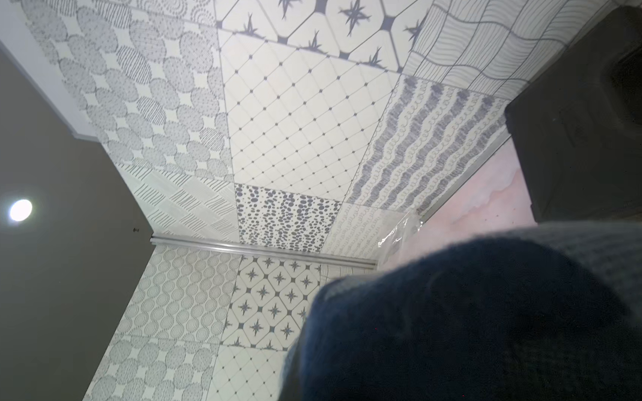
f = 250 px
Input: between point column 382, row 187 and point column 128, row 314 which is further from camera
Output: point column 128, row 314
